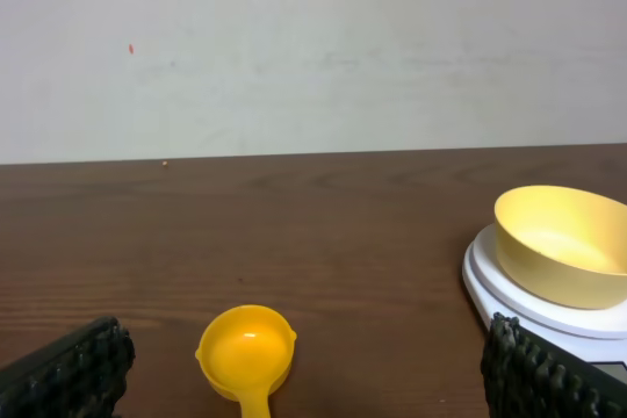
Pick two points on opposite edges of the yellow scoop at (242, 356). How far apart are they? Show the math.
Physical size ≈ 6.4 cm
Endpoints: (202, 338), (286, 376)
Size in the image = √((286 − 202)² + (376 − 338)²) = 92 px
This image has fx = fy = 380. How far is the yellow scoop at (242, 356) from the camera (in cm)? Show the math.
Depth = focal length × physical size ÷ size in the image = 380 × 6.4 ÷ 92 = 26.4 cm
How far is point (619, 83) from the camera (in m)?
0.58
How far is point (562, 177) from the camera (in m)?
0.54
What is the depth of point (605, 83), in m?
0.58
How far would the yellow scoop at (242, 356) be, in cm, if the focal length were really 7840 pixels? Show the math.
Depth = focal length × physical size ÷ size in the image = 7840 × 6.4 ÷ 92 = 545.4 cm
